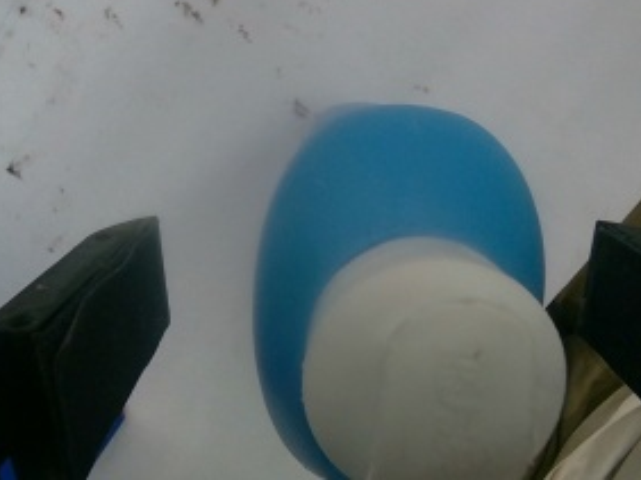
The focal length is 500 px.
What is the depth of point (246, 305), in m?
0.255
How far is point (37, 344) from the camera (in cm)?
6.0
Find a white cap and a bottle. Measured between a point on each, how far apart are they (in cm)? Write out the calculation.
White cap: at (435, 371), depth ≈ 5.3 cm
Bottle: at (412, 351), depth ≈ 5.3 cm
Gap in the image plane ≈ 0.3 cm
Depth gap = 5.3 − 5.3 = 0.0 cm
Total distance = √(gap in the image plane² + depth gap²) = √(0.3² + 0.0²) = 0.3 cm
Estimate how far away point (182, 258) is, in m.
0.250
